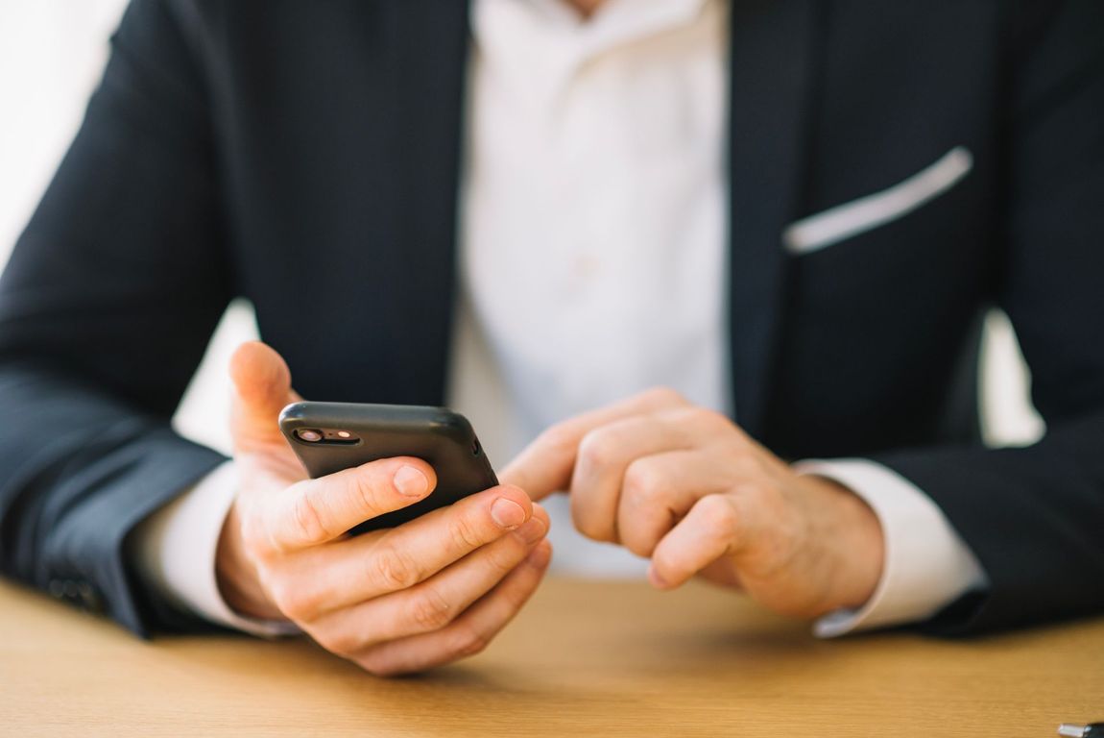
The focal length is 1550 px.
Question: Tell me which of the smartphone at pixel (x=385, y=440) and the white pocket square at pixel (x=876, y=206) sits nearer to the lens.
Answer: The smartphone

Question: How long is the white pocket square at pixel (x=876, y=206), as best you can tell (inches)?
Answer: 3.9 in

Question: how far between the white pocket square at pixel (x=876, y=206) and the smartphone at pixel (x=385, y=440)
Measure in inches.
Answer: 14.1 in

